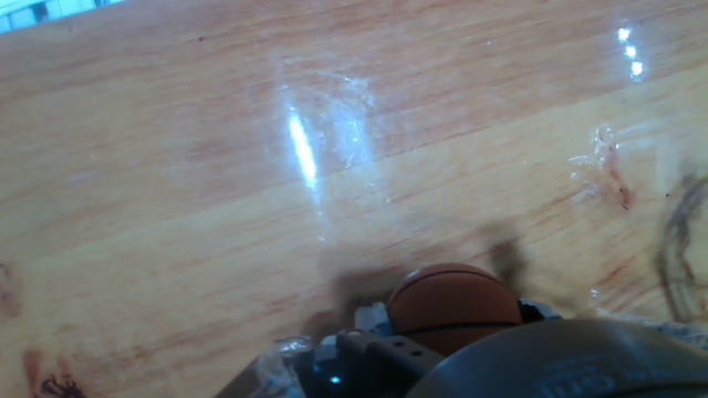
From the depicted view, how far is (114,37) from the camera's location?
26.4 centimetres

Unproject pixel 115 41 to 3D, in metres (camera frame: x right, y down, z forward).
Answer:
(-0.129, -0.084, 0.264)

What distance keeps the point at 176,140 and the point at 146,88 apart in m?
0.03

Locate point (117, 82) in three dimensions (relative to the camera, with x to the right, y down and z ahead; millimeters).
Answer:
(-127, -63, 263)

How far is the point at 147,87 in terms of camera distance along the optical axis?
0.27m

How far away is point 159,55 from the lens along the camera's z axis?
26.6cm

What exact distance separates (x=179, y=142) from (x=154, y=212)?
0.129ft

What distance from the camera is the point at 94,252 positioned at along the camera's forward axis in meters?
0.26

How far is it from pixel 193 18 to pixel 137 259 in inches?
5.15

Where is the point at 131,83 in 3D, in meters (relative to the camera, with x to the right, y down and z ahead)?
(-0.121, -0.062, 0.264)

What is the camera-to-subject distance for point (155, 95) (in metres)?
0.27

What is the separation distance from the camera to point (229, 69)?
269 mm

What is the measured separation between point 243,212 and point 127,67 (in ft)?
0.32

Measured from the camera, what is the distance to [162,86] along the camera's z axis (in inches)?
10.44

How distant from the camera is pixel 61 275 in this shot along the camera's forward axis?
0.26m

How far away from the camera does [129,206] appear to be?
26.3 centimetres

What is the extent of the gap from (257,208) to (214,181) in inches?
1.05

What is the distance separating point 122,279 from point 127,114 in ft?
0.28
